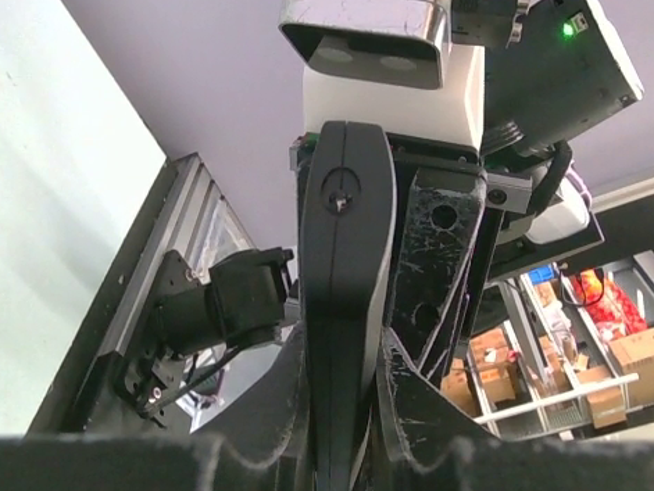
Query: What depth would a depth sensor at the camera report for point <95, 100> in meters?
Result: Around 0.594 m.
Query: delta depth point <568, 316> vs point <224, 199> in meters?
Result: Around 3.252 m, I think.
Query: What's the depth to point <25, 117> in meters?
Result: 0.482 m.
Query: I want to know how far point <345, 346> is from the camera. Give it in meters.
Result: Depth: 0.094 m.
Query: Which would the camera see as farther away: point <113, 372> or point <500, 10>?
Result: Point <113, 372> is further.
